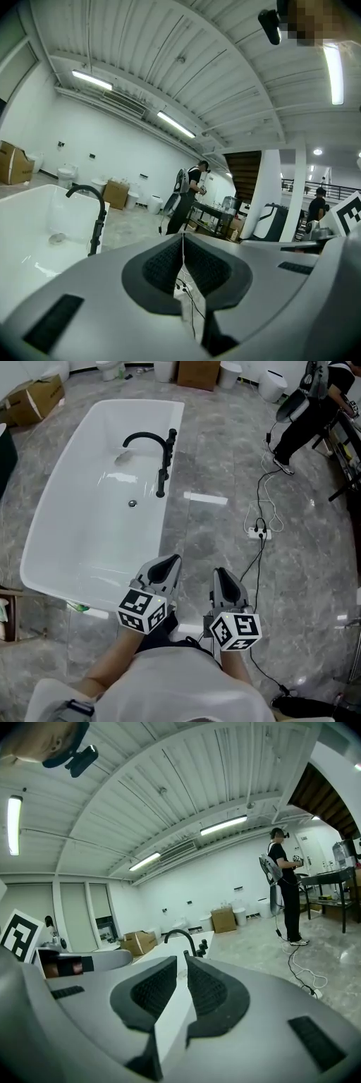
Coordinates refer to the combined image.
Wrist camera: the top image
The distance from the camera to the tap @ (x=98, y=230) comes out to 0.4m.
Between the spot at pixel (x=277, y=152) and the spot at pixel (x=249, y=143), the one lying at greater depth is the spot at pixel (x=277, y=152).
For the spot at pixel (x=155, y=118) versus the spot at pixel (x=209, y=112), the deeper object is the spot at pixel (x=155, y=118).
